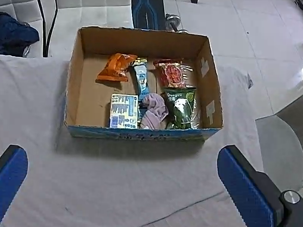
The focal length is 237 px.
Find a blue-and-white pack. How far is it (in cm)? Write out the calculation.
Position in the image: (122, 111)
Opposite edges: (109, 111), (139, 112)
Size in the image = sqrt((139 - 109)**2 + (112 - 111)**2) = 30 px
Physical size ~ 6.6 cm
Distance from the camera = focal length * physical size / size in the image = 237 * 6.6 / 30 = 52.1 cm
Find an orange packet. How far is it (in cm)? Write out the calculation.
Position in the image: (116, 67)
Opposite edges: (110, 83), (122, 53)
Size in the image = sqrt((122 - 110)**2 + (83 - 53)**2) = 32 px
Physical size ~ 8.0 cm
Distance from the camera = focal length * physical size / size in the image = 237 * 8.0 / 32 = 59.2 cm
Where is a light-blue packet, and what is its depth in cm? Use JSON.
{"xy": [141, 78], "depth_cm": 59.4}
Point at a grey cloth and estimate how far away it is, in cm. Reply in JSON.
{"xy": [46, 195], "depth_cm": 45.8}
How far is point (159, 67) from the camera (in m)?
0.61
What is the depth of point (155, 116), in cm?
52.5
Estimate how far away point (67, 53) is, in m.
1.03
